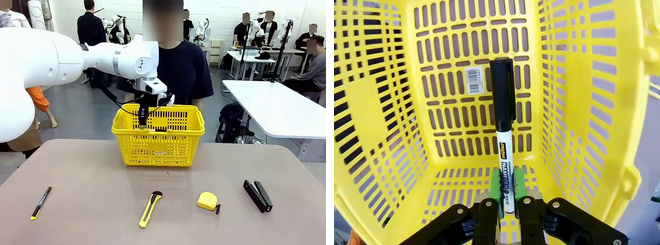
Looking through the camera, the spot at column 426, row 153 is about 11.6in away.
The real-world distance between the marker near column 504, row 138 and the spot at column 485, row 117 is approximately 6.3in.
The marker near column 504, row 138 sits 4.9in from the camera.
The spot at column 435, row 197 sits 9.9in from the camera.
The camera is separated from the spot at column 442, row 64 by 10.0in.
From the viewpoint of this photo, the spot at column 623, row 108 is 3.8in away.
